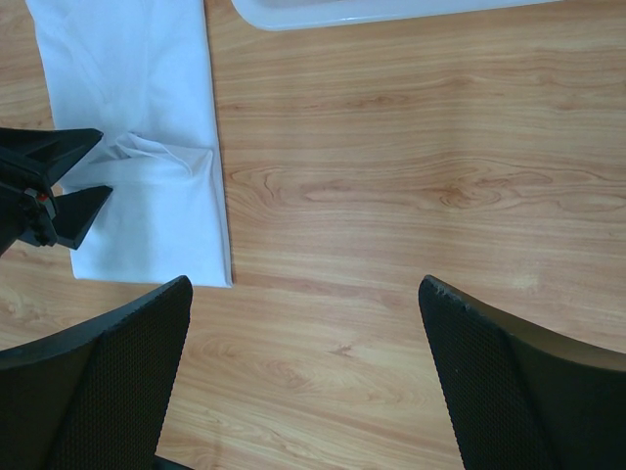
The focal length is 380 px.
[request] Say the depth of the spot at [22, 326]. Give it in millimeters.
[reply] about 570 mm
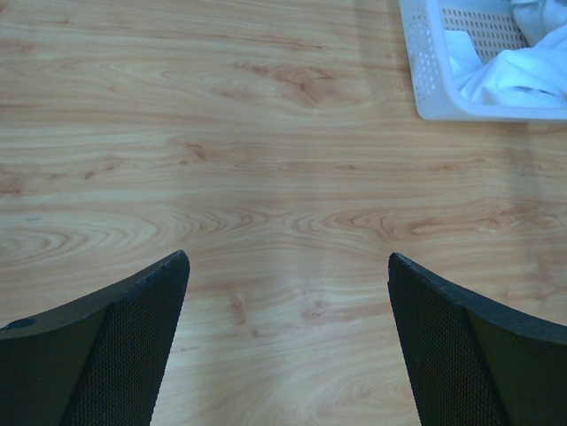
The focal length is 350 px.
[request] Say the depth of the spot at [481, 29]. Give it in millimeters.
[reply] about 531 mm
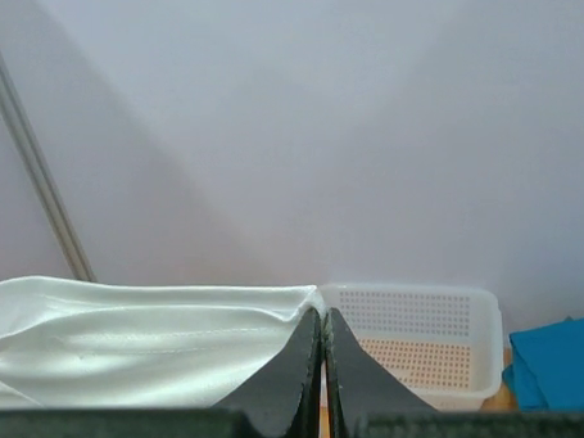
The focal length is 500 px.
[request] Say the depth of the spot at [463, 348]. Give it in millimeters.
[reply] about 890 mm
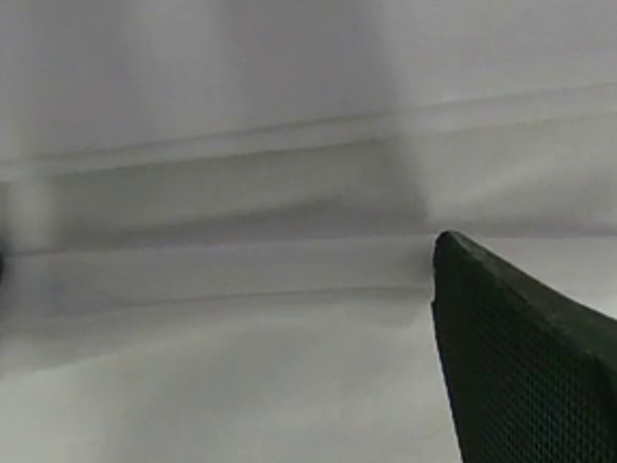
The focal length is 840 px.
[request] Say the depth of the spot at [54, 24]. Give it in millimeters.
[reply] about 128 mm
